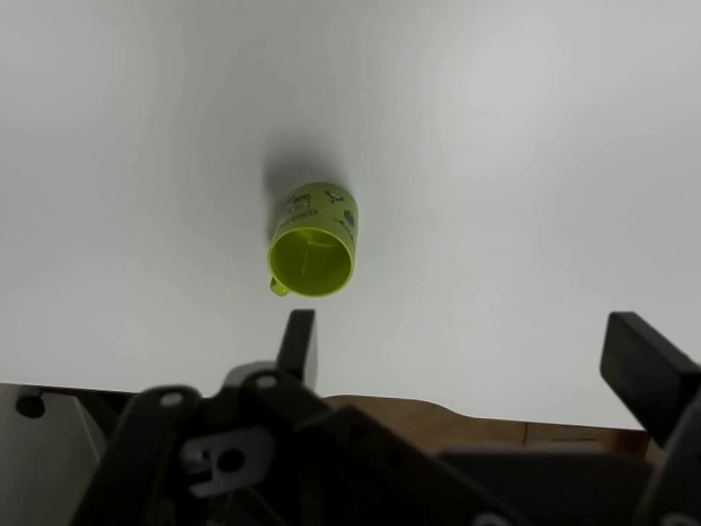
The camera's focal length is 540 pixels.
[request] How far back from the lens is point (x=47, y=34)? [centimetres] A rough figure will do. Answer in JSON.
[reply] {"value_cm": 50}
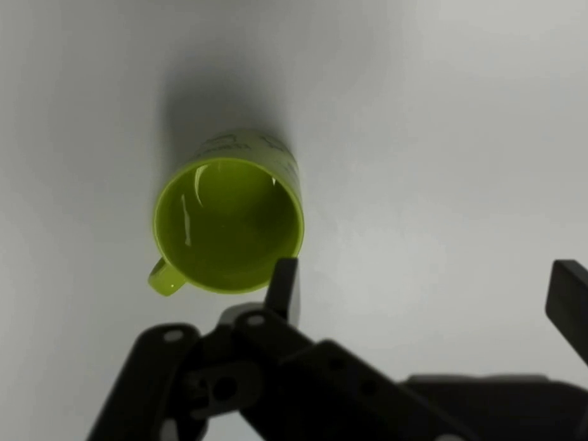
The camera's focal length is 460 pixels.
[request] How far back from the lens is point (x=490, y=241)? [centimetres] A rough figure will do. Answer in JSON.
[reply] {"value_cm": 37}
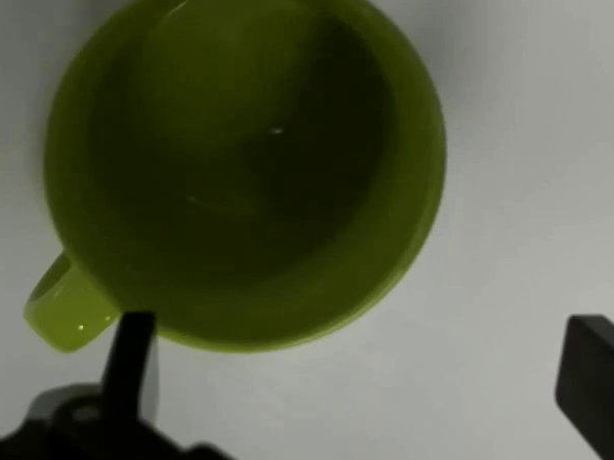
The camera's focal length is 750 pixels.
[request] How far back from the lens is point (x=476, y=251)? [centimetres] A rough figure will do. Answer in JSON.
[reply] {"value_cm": 26}
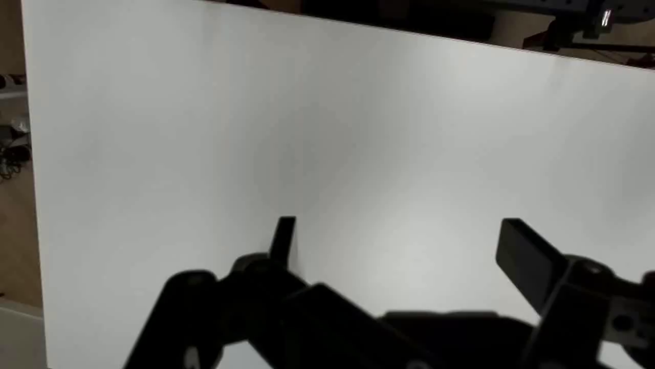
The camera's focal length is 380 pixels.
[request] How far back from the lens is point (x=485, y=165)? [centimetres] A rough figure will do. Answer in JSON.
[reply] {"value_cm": 56}
